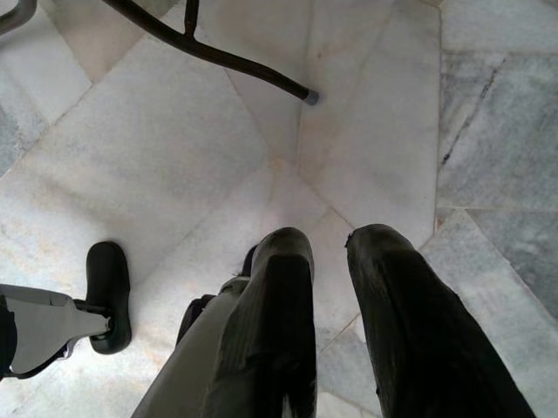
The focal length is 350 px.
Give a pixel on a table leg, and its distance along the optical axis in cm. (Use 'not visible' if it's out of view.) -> [218, 52], 53 centimetres
